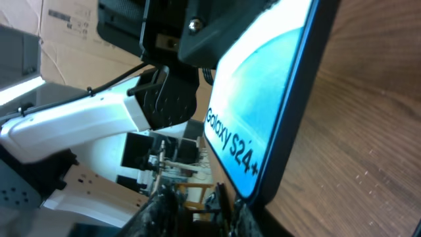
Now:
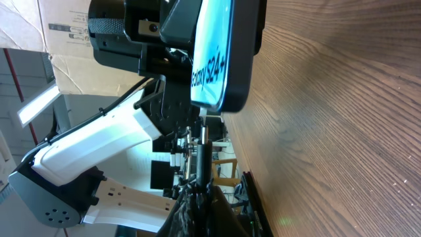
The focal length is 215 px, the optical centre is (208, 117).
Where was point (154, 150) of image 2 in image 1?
[122, 164]
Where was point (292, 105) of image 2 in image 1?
hidden
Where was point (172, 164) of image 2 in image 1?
[138, 181]
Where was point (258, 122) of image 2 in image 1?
hidden
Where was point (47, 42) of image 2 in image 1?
[42, 26]
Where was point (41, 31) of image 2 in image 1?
[39, 15]
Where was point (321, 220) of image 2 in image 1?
[291, 222]
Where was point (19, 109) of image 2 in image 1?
out of view
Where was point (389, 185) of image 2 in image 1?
[353, 181]
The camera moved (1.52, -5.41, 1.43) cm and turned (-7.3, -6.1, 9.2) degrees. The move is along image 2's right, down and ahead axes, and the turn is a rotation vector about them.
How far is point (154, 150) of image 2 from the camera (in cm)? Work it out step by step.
In image 1: (122, 164)
Lens distortion: small
With the camera's turn undone = (122, 164) rotated by (7.3, 6.1, -9.2) degrees = (155, 145)
Parallax in y = 145 − 150 = -5 px, too small to triangulate
Estimated depth ≈ 284.7 cm
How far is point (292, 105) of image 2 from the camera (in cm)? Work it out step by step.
In image 1: hidden, so can't triangulate
Estimated depth ≈ 38.9 cm
